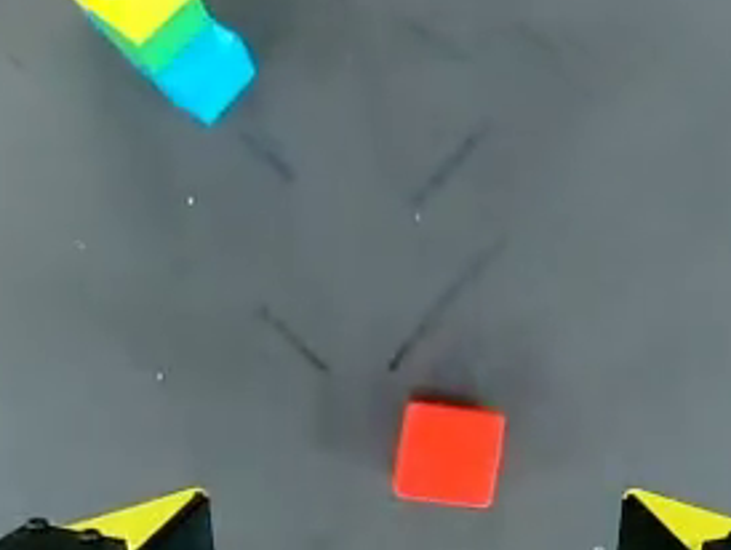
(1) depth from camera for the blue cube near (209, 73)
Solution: 188 mm
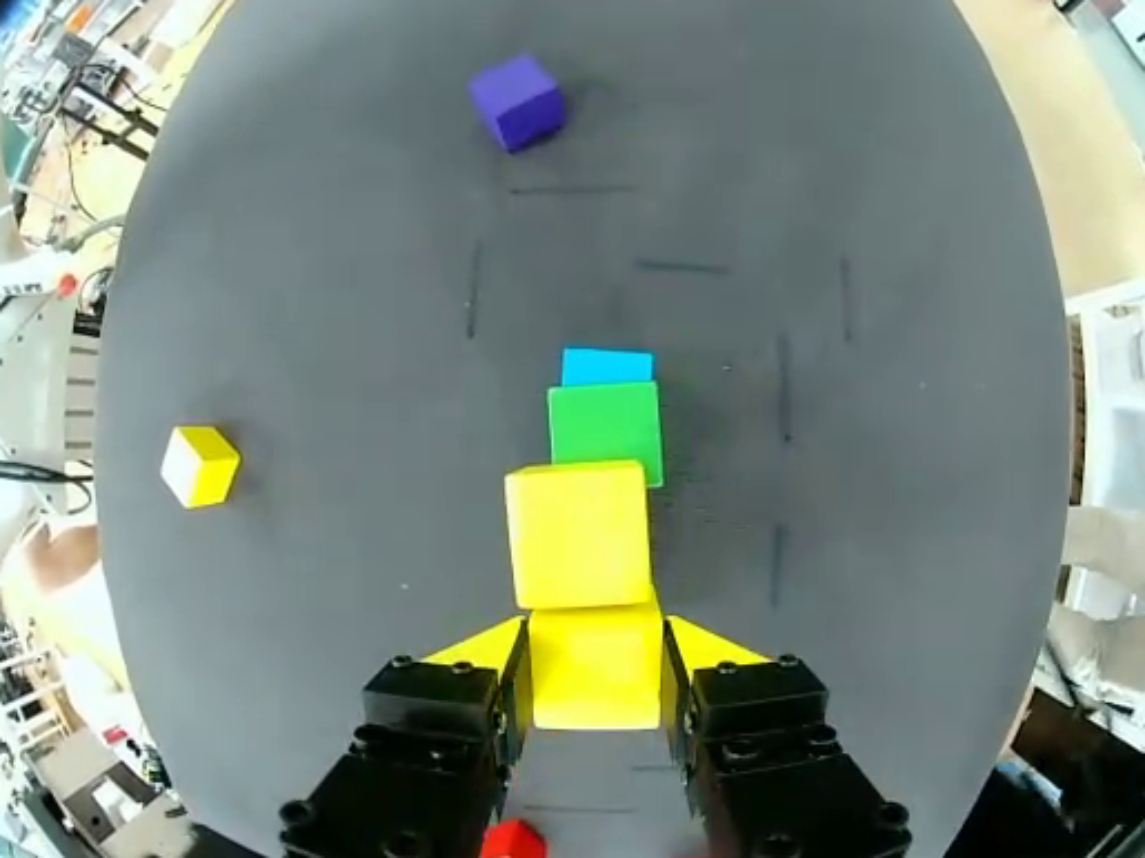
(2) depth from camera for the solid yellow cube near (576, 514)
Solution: 98 mm
